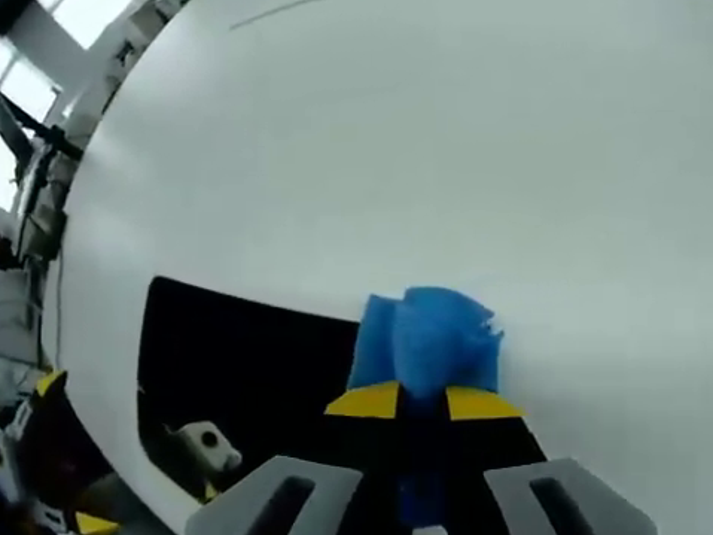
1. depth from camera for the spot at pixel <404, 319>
The camera sees the spot at pixel <404, 319> at a depth of 11.4 centimetres.
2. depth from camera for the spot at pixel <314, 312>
The camera sees the spot at pixel <314, 312> at a depth of 16.4 centimetres.
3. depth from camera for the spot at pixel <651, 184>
The camera sees the spot at pixel <651, 184> at a depth of 11.0 centimetres.
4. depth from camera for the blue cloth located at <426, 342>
The camera sees the blue cloth located at <426, 342> at a depth of 10.7 centimetres.
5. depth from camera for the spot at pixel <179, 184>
The camera sees the spot at pixel <179, 184> at a depth of 24.5 centimetres.
